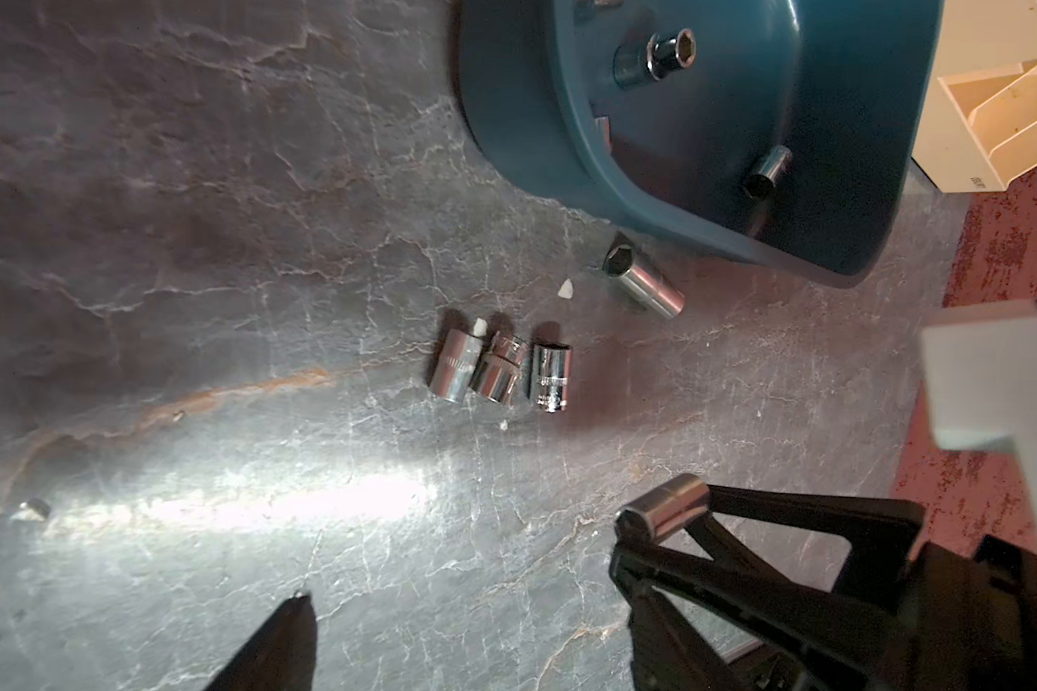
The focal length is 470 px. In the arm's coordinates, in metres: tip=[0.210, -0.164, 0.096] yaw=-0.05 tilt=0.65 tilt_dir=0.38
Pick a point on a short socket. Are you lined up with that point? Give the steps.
Short socket: at (503, 359)
Going straight down, the gripper lands at: (330, 457)
Offset right in the picture ~ 0.065 m
Offset up in the picture ~ 0.027 m
Picture right, in the arm's axes = (cos(yaw), sin(yaw)) = (cos(-0.05), sin(-0.05)) = (0.999, -0.050)
Picture up, in the arm's axes = (-sin(yaw), cos(yaw)) = (0.050, 0.999)
Move = offset right * picture right + offset up * picture up = 0.065 * (0.999, -0.050) + 0.027 * (0.050, 0.999) = (0.066, 0.024) m
Target = tip + move = (0.210, -0.164) + (0.066, 0.024) = (0.276, -0.140) m
Length of the move = sqrt(0.066**2 + 0.024**2) = 0.070 m
Lined up (within 0.02 m)? 0.070 >= 0.02, so no
